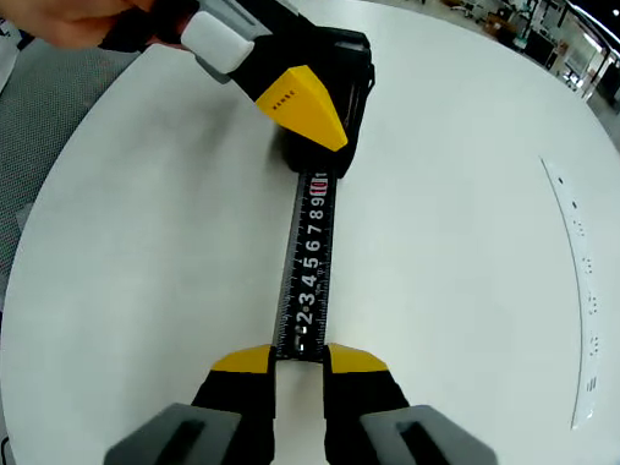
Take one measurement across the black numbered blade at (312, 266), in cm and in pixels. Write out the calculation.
Physical size: about 2.3 cm
Edges: (284, 264), (329, 268)
Size in the image = sqrt((329 - 284)^2 + (268 - 264)^2) = 45 px
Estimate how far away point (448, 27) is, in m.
0.366
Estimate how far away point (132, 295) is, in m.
0.137
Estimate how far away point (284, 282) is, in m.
0.126
